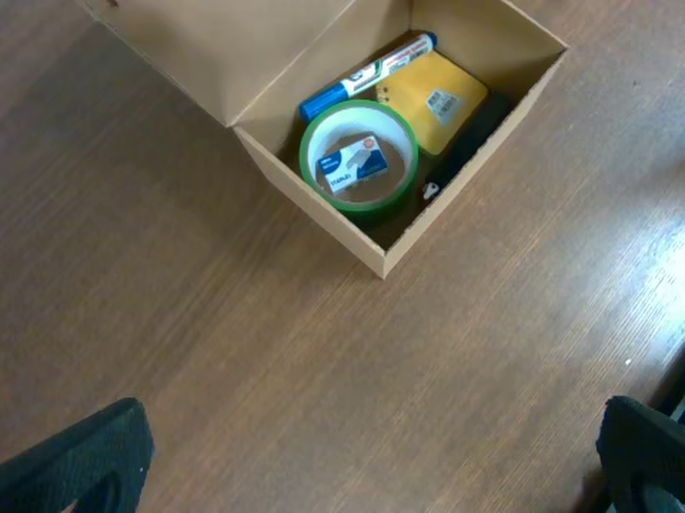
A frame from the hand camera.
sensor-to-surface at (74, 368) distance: 393 millimetres
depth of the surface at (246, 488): 365 millimetres
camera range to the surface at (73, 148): 427 millimetres
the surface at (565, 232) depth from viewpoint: 375 millimetres
